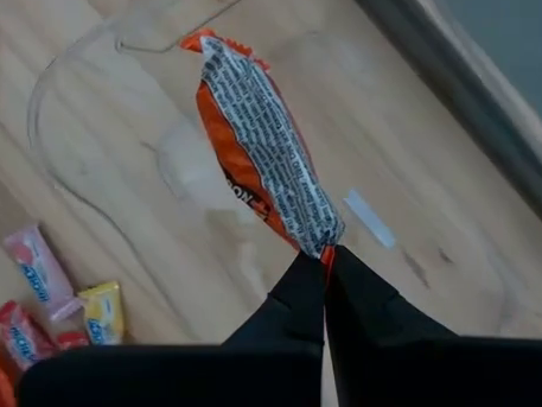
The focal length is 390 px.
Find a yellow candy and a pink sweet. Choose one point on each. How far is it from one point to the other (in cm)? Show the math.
Yellow candy: pixel (104, 319), depth ≈ 23.2 cm
Pink sweet: pixel (26, 246), depth ≈ 23.6 cm
Offset across the image ≈ 6.7 cm
Depth offset = 23.6 − 23.2 = 0.4 cm
Straight-line distance = √(offset across the image² + depth offset²) = √(6.7² + 0.4²) = 6.7 cm
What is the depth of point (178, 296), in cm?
24.2
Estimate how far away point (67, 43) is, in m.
0.244
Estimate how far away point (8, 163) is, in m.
0.243
